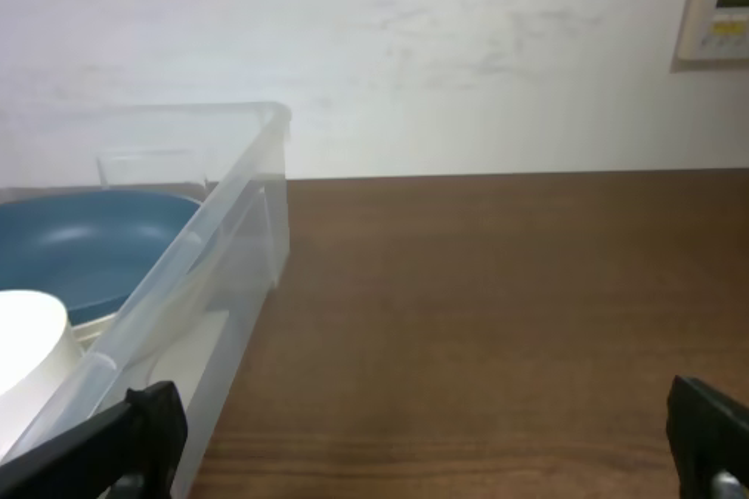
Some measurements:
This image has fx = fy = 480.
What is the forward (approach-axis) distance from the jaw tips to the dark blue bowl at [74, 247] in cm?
Roughly 29.1 centimetres ahead of the tips.
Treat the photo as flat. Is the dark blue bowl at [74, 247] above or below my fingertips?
The dark blue bowl at [74, 247] appears above the fingertips in the photo.
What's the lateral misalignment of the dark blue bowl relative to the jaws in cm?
For the dark blue bowl: 29.3 centimetres left.
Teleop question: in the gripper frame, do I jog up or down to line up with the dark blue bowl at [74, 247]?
The gripper should go down.
